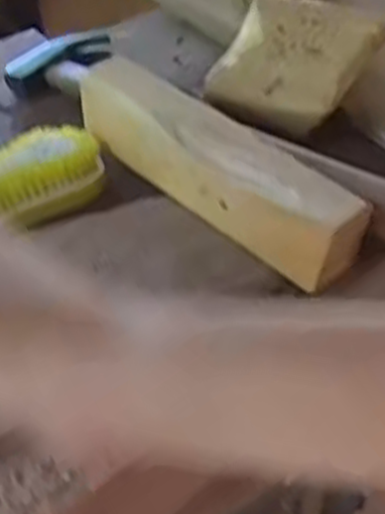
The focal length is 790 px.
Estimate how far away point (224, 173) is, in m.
0.479
